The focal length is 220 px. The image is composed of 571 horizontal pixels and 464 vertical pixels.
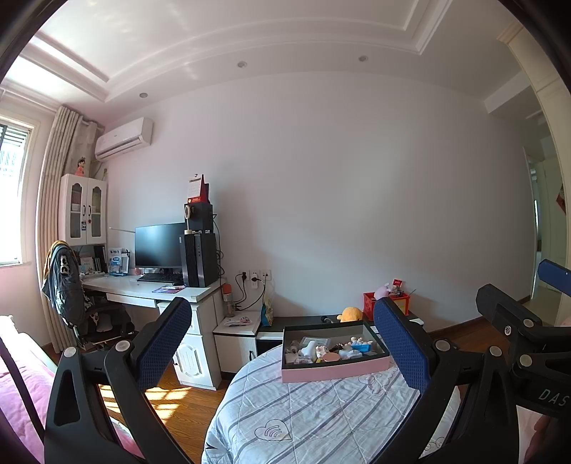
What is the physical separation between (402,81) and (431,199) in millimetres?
1269

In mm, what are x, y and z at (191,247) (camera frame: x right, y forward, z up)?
(-604, 1392, -85)

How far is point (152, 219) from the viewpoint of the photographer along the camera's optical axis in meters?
1.801

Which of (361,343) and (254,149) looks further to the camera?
(254,149)

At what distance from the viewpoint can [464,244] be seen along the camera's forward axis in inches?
61.00

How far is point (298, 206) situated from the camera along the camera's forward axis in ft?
5.535

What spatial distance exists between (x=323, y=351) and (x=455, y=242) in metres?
1.847

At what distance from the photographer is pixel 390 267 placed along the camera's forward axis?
1620 mm

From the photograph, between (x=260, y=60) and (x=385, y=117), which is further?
(x=385, y=117)

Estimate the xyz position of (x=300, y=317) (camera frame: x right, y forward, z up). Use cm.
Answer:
(15.3, 164.9, -64.6)

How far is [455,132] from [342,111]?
1279 millimetres

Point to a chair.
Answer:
(71, 303)

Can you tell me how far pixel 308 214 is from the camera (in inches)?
66.14

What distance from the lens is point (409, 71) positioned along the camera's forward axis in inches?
56.24

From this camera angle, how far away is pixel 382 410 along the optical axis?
1.008 ft

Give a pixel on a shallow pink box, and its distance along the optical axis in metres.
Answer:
(335, 370), 0.457 metres

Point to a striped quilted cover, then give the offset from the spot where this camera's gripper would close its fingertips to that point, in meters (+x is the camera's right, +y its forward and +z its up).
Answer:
(314, 417), offset (0.068, 0.194, -0.331)

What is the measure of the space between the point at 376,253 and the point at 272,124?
1.377 metres

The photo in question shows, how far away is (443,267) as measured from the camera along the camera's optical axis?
157.1 cm

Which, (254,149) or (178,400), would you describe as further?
(254,149)
